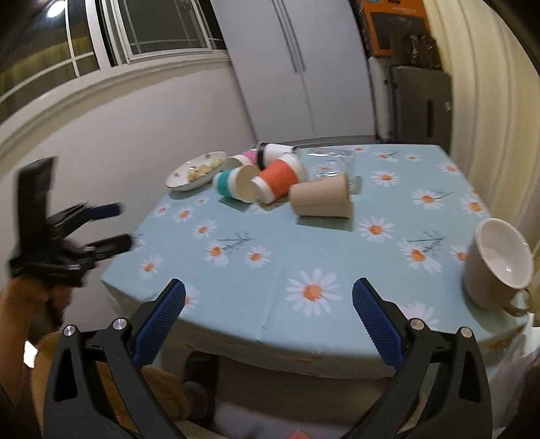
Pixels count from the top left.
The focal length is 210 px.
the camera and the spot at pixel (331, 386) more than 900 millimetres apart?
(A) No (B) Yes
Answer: (A)
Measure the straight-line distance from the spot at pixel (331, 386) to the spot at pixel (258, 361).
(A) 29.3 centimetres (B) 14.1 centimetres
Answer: (A)
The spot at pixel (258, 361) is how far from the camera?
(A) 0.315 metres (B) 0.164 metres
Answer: (A)
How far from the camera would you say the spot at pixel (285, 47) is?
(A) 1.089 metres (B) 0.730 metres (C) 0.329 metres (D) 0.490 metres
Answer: (A)
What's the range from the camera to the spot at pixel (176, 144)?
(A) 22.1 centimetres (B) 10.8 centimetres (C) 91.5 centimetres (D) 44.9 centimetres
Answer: (C)
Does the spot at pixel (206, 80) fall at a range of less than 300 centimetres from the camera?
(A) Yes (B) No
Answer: (A)
